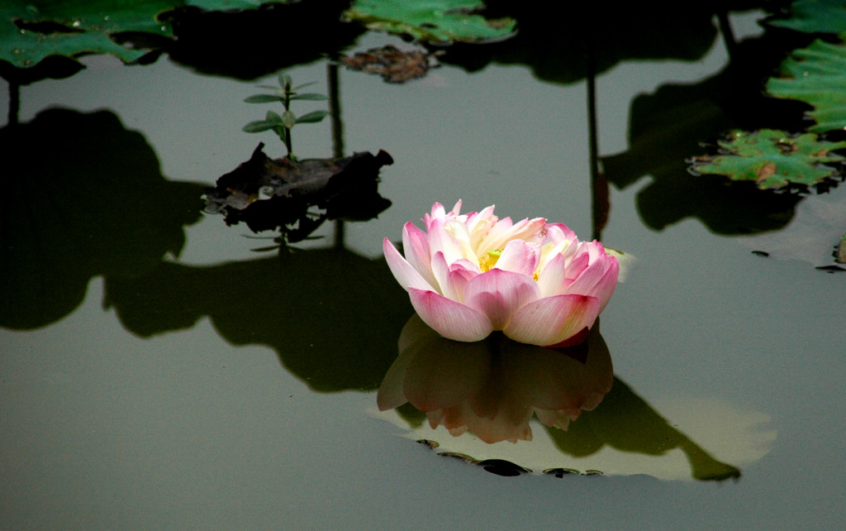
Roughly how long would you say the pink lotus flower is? Roughly 6.4in.
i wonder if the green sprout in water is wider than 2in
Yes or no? Yes.
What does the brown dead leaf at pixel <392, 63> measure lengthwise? Roughly 4.2in.
